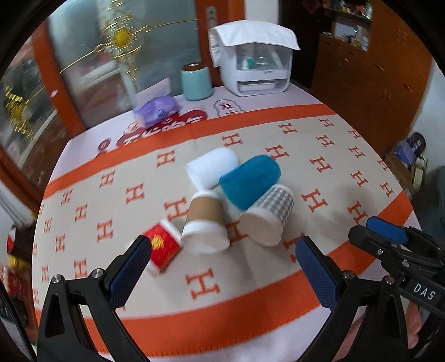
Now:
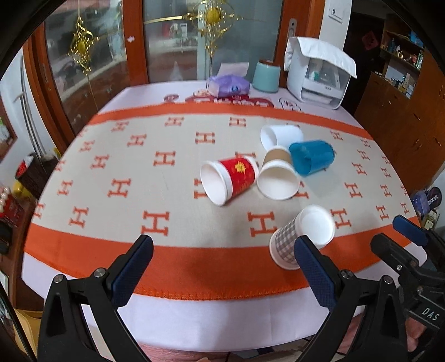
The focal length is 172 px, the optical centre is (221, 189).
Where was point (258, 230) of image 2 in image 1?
[198, 291]
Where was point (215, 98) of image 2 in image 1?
[145, 130]
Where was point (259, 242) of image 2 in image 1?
[202, 303]
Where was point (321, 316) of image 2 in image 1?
[284, 353]
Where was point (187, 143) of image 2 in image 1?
[119, 206]
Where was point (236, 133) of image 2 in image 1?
[164, 176]
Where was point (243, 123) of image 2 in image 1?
[171, 158]
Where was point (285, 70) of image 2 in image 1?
[216, 66]
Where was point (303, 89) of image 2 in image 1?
[239, 83]
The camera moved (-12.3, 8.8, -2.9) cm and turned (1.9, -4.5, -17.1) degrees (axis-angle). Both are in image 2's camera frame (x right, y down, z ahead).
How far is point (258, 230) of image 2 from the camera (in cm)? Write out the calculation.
Same point in image 1: (198, 291)
Lens distortion: too large to triangulate
Depth by eye ≈ 26.2 cm
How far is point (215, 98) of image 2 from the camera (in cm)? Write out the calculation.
Same point in image 1: (145, 130)
Lens distortion: too large to triangulate
Depth by eye ≈ 53.9 cm
